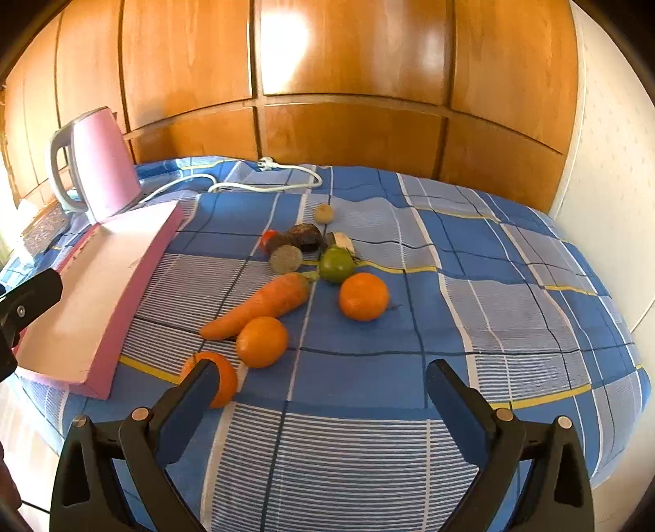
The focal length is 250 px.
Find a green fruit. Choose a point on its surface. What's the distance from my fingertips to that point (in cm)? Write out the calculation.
Where the fingertips would meet: pixel (324, 355), depth ≈ 12.9 cm
Green fruit: pixel (337, 264), depth ≈ 23.0 cm
Forward = object depth − fingertip depth = 23.0 − 12.9 = 10.1 cm
Right of the fingertips ≈ 1.3 cm
Down from the fingertips ≈ -5.6 cm
Straight-line distance = √(forward² + right² + down²) = √(10.1² + 1.3² + (-5.6)²) = 11.6 cm
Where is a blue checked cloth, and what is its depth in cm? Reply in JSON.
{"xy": [335, 436], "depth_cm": 13.6}
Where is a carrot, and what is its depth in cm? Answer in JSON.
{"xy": [287, 290], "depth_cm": 20.1}
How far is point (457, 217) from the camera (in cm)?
34.8
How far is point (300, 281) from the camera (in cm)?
20.8
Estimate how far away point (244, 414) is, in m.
0.145
